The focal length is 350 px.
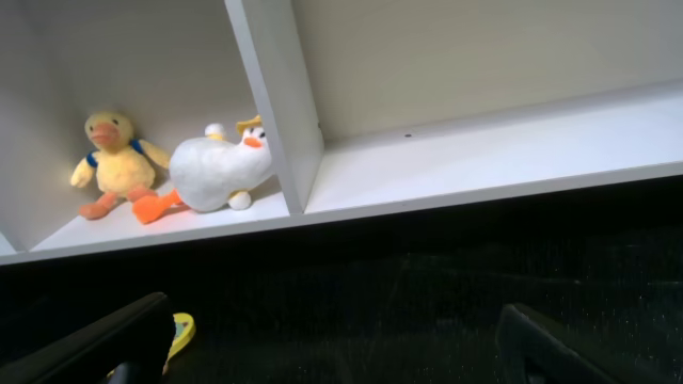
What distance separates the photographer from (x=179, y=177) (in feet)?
1.12

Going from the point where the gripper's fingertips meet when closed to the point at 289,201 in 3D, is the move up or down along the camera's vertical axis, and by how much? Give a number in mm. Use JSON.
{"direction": "up", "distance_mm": 25}

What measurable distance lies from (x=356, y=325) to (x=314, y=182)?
0.15 meters

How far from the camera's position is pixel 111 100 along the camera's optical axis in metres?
0.45

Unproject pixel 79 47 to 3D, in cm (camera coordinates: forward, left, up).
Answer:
(41.8, 31.3, 17.8)

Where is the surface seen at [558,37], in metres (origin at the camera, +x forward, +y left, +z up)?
(0.414, -0.262, 0.188)

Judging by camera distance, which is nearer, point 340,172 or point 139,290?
point 340,172

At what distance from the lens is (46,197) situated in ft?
1.31

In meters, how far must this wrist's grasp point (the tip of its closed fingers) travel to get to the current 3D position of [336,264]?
0.29

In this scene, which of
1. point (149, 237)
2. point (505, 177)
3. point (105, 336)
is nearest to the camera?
point (105, 336)

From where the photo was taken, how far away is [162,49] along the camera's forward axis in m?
0.42

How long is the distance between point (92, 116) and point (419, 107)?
1.344 ft

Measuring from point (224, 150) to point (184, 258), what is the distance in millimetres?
193

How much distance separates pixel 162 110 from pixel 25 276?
323 millimetres

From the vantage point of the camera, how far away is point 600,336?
9.95 inches

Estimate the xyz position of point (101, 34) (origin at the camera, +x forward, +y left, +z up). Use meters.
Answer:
(0.411, 0.282, 0.191)

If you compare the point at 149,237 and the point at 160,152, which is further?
the point at 160,152

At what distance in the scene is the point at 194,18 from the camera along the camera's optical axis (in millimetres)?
400

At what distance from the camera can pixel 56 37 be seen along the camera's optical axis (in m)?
0.41

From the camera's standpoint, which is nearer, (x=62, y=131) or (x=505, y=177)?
(x=505, y=177)

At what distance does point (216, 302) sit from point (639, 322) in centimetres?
37.1

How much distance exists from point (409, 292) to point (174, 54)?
38.2cm

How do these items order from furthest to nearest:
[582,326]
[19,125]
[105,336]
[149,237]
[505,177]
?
1. [19,125]
2. [149,237]
3. [505,177]
4. [582,326]
5. [105,336]

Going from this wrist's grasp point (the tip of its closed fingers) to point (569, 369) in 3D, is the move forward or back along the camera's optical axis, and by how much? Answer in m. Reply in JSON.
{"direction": "back", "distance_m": 0.030}

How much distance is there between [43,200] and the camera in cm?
39.6

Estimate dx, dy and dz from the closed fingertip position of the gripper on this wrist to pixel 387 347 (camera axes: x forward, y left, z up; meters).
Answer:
(0.183, -0.039, -0.093)

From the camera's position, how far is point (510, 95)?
1.471 feet
